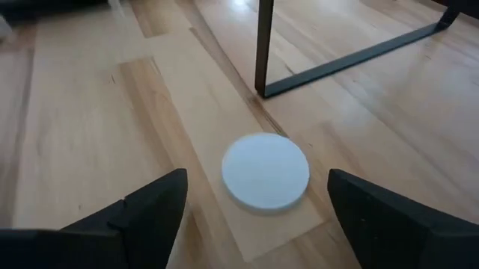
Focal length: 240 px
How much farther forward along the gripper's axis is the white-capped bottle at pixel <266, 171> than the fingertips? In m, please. approx. 0.017 m
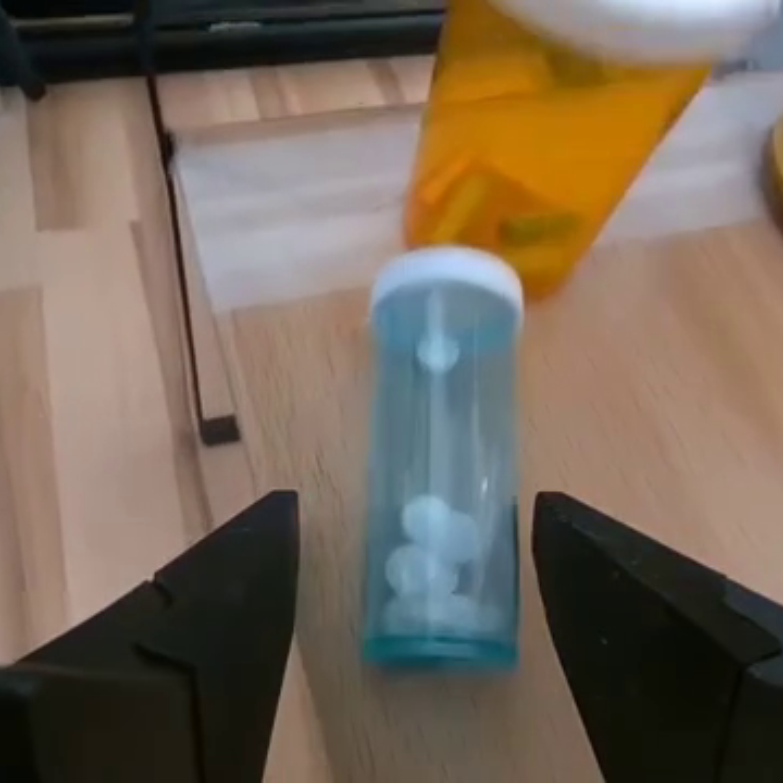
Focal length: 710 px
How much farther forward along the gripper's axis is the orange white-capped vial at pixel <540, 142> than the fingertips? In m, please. approx. 0.017 m
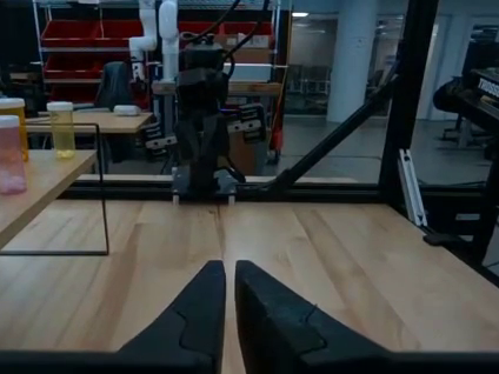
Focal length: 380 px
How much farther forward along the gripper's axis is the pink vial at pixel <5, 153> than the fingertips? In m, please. approx. 0.208 m
